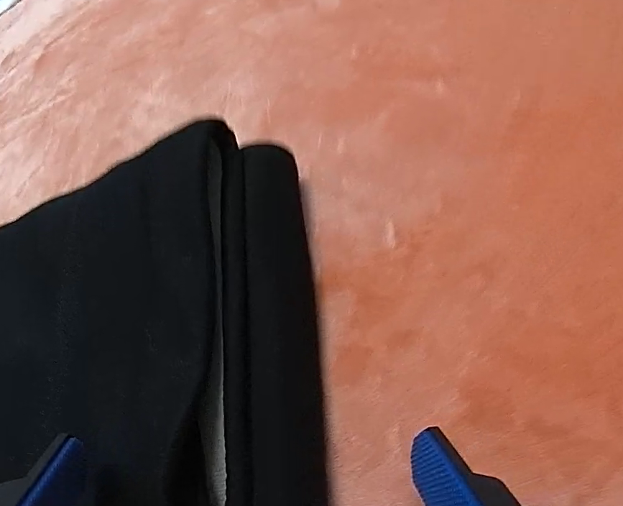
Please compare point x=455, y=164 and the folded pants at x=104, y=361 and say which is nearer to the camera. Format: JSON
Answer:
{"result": "folded pants at x=104, y=361"}
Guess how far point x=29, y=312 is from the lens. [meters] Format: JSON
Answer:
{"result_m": 0.17}
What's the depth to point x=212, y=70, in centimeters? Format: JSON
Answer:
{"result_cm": 30}
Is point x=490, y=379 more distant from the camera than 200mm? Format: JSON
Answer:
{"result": false}
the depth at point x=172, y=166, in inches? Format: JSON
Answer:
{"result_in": 7}
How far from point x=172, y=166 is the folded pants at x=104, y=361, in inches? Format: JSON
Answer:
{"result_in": 3}
